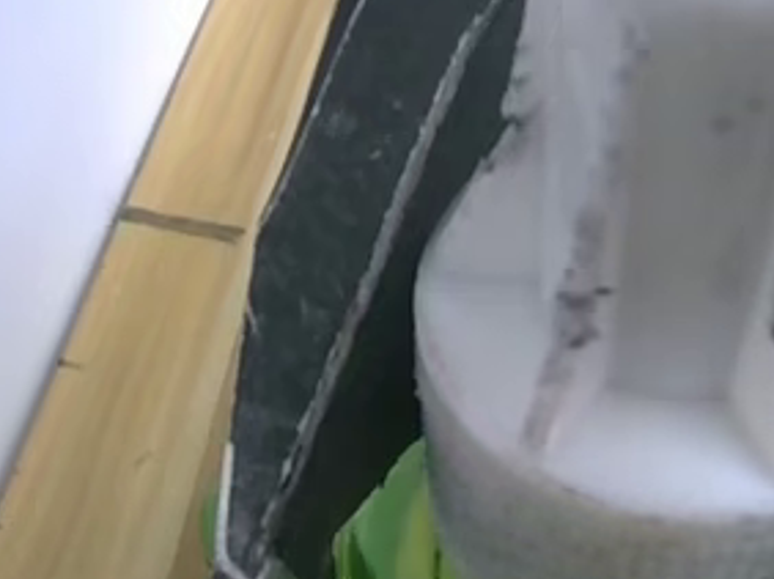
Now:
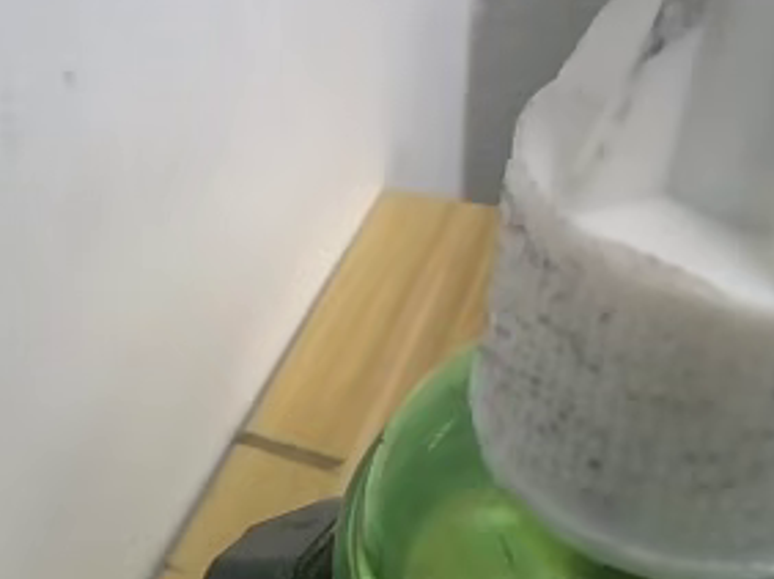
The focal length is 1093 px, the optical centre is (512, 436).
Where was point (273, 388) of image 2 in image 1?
[151, 157]
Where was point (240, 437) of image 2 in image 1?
[122, 214]
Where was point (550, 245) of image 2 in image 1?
moved
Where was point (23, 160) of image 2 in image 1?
out of view
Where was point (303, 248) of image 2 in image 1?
out of view
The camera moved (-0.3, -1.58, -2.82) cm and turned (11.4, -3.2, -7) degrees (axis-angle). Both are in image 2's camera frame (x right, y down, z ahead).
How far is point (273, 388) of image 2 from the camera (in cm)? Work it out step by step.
In image 1: (151, 157)
Lens distortion: small
Corrected for the turn = (151, 157) rotated by (-11.4, 3.2, 7) degrees = (250, 346)
Shift in y = 346 - 388 = -42 px
Pixels from centre = 346 - 436 = -90 px
Depth = (focal length · move down - pixels from centre · move ahead) / shift = (1093 · (-1.58) - (-90) · (-2.82)) / (-42) = (-1726.94 - 253.8) / (-42) = -1980.74 / (-42) = 47.2 cm
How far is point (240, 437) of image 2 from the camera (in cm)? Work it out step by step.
In image 1: (122, 214)
Lens distortion: small
Corrected for the turn = (122, 214) rotated by (-11.4, 3.2, 7) degrees = (213, 396)
Shift in y = 396 - 437 = -41 px
Pixels from centre = 396 - 436 = -40 px
Depth = (focal length · move down - pixels from centre · move ahead) / shift = (1093 · (-1.58) - (-40) · (-2.82)) / (-41) = (-1726.94 - 112.8) / (-41) = -1839.74 / (-41) = 44.9 cm
